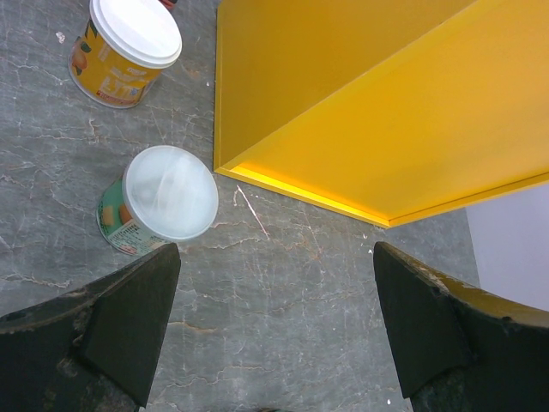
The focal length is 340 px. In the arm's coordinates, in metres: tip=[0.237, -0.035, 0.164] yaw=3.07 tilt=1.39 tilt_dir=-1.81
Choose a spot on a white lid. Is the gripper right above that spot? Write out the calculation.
White lid: pixel (170, 189)
Where the gripper would land: (133, 297)
Error right in the image ≈ -0.014 m, ignoring height (the point only appears right of the landing spot because of the viewpoint)
Error up in the image ≈ 0.060 m
Image right, in the arm's axes = (cos(yaw), sin(yaw)) = (cos(3.07), sin(3.07)) = (-0.997, 0.072)
Image up, in the arm's axes = (-sin(yaw), cos(yaw)) = (-0.072, -0.997)
Move = error right · image right + error up · image up = -0.014 · (-0.997, 0.072) + 0.060 · (-0.072, -0.997) = (0.010, -0.061) m
Target = tip + move = (0.237, -0.035) + (0.010, -0.061) = (0.247, -0.096) m
Length of the move = √(0.010² + (-0.061)²) = 0.062 m
Lined up (within 0.02 m)? 0.062 ≥ 0.02, so no
